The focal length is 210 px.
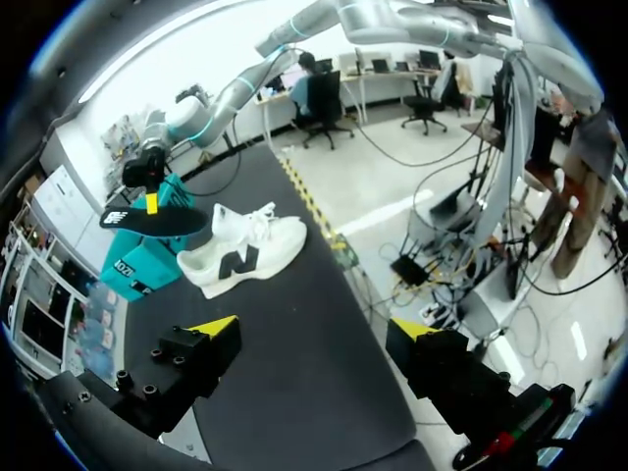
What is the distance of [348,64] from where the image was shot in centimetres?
239.8

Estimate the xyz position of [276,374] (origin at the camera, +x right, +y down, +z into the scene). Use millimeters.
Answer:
(-66, 230, 300)

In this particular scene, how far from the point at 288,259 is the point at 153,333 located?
0.436 metres

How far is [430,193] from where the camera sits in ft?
5.072

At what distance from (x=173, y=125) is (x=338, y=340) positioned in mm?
626

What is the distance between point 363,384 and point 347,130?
2803 mm

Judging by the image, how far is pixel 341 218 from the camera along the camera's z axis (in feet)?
5.122

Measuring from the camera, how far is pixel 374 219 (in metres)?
1.489

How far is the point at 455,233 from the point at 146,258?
1.215 meters

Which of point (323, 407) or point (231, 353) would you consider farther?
point (323, 407)

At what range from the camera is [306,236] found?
1.584 ft

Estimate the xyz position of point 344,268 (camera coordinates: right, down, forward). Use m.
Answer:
(0.186, 0.169, 1.255)

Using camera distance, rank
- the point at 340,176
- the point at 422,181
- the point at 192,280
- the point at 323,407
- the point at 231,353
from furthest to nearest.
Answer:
the point at 340,176 > the point at 422,181 > the point at 192,280 > the point at 323,407 > the point at 231,353

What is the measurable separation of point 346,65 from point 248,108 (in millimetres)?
1750

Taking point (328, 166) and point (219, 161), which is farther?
point (219, 161)

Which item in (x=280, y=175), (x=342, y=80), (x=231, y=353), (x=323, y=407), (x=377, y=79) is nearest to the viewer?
(x=231, y=353)

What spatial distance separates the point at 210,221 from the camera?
0.625 m

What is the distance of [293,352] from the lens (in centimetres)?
32.1

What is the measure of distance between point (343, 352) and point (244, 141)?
3381 mm

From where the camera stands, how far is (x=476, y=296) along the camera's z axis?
662mm

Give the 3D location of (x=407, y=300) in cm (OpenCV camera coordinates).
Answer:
(46.4, 29.9, 93.2)

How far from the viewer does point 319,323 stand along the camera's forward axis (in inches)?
13.67

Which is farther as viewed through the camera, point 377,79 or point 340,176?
point 377,79
